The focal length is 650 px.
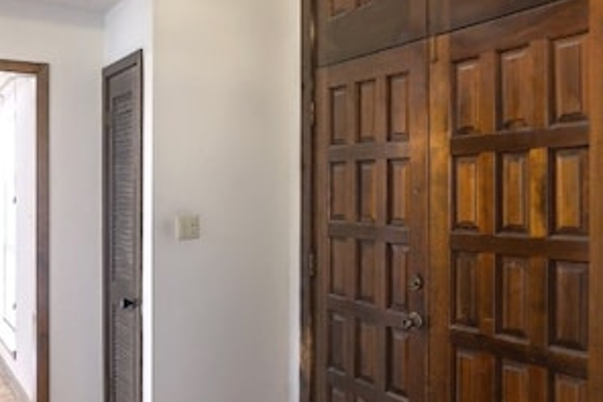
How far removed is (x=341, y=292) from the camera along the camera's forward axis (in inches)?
123

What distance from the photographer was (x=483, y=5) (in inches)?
94.1

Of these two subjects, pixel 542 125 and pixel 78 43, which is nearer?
pixel 542 125

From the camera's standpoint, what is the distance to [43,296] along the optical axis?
11.8ft

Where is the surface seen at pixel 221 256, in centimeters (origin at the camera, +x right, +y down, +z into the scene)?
(-42, 29, 335)

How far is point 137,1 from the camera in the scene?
11.1 ft

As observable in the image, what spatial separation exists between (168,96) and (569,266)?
201 cm

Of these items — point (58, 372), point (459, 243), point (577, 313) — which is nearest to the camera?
point (577, 313)

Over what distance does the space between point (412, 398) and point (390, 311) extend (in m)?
0.37

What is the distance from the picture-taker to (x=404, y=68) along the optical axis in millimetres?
2732

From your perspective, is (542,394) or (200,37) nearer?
(542,394)

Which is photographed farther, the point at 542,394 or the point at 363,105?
the point at 363,105

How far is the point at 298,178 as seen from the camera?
137 inches

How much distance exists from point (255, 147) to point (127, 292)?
42.1 inches

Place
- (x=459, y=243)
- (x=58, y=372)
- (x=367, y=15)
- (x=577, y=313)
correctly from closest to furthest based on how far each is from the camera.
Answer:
(x=577, y=313) → (x=459, y=243) → (x=367, y=15) → (x=58, y=372)

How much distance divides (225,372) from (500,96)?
196 cm

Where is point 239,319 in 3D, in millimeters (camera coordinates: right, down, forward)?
(-331, 625, 3398)

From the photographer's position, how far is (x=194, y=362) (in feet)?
10.7

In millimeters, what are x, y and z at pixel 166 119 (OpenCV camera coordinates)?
(-673, -400, 3200)

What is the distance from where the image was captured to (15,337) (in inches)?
200

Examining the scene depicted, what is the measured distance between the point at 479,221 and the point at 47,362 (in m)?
2.56

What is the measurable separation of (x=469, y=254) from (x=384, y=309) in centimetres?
56

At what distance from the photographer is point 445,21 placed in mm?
2545
